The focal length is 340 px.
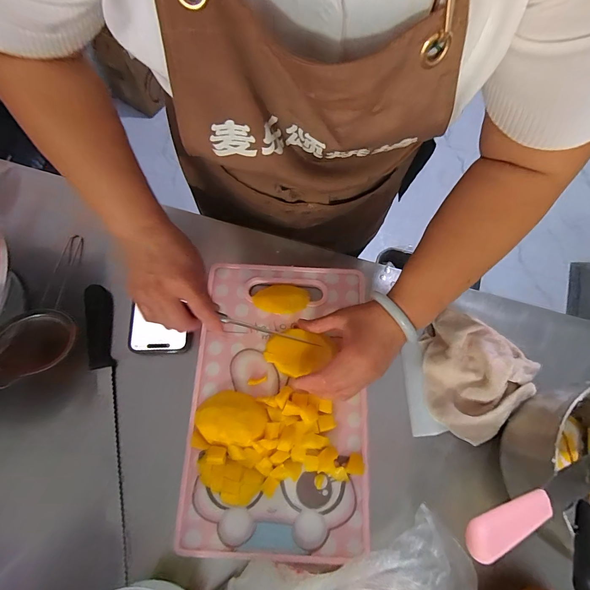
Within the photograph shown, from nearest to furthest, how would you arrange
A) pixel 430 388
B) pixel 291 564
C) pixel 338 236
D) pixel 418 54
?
pixel 418 54, pixel 291 564, pixel 430 388, pixel 338 236

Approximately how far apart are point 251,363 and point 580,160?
409 mm

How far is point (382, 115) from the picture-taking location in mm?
252

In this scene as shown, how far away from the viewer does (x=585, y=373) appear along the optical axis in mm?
451

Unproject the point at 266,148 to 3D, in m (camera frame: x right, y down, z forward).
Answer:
(-0.024, -0.127, 0.290)

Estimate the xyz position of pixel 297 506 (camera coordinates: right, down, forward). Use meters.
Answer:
(0.003, 0.253, 0.402)

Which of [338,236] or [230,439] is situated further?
[338,236]

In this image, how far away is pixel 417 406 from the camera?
447mm

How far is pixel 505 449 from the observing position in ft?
1.314

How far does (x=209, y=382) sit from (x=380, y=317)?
237 millimetres

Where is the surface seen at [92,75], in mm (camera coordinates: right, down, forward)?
(-205, -223, 342)

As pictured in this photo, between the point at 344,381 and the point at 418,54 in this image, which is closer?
the point at 418,54

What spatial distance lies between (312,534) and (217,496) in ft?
0.393

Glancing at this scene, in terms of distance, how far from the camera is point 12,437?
62.3 cm

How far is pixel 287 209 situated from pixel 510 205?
265 millimetres

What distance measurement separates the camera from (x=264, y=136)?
282mm

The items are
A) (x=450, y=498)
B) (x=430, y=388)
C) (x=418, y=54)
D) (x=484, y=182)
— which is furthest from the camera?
(x=450, y=498)

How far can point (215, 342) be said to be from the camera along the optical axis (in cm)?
45.8

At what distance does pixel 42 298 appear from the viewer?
18.02 inches

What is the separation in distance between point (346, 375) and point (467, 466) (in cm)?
30.7

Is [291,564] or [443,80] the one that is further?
[291,564]

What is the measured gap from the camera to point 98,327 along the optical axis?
0.463 metres

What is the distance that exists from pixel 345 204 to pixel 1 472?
0.744 metres
